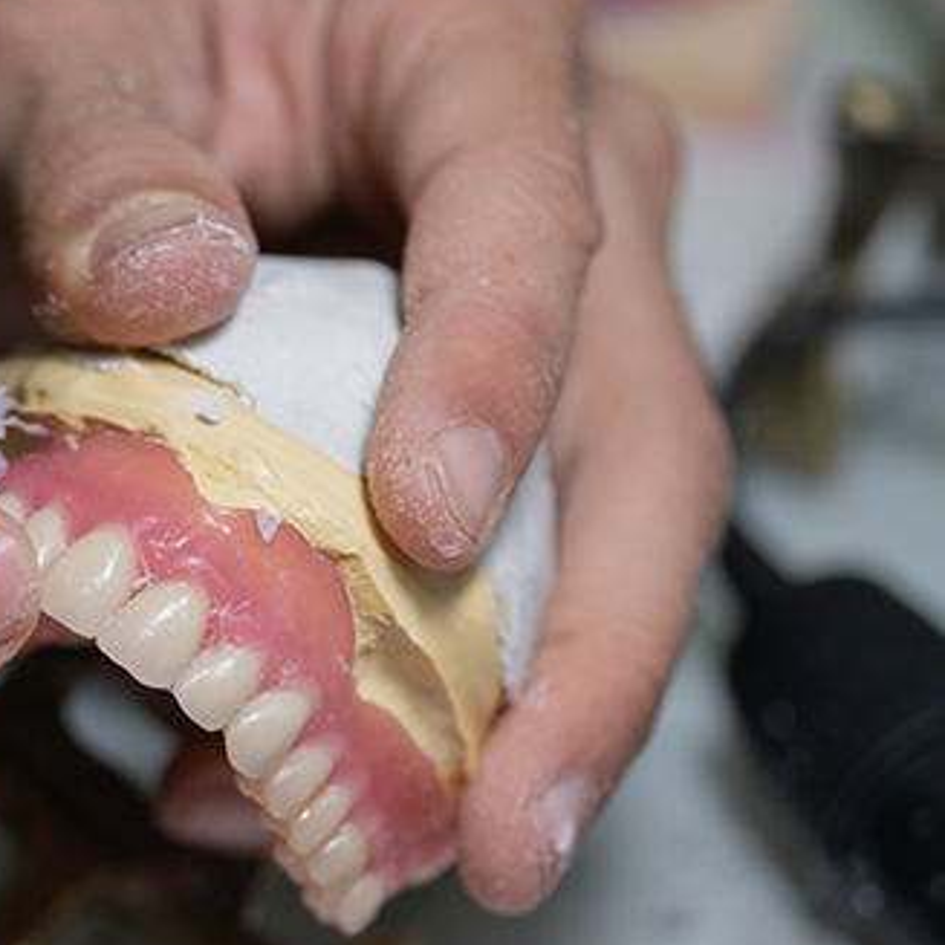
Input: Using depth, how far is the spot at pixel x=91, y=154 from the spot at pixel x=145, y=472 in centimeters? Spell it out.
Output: Three centimetres.
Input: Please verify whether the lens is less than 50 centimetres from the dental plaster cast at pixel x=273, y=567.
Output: Yes.
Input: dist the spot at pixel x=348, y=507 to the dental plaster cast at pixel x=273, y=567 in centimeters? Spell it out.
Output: One centimetre.
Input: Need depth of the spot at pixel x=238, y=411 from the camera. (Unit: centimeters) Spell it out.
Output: Twenty-four centimetres.
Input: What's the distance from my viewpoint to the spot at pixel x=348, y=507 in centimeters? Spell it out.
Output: Twenty-four centimetres.
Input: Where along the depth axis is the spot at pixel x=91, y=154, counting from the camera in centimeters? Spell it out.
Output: Twenty-five centimetres.
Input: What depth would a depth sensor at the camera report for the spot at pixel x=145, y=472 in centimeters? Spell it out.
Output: Twenty-four centimetres.
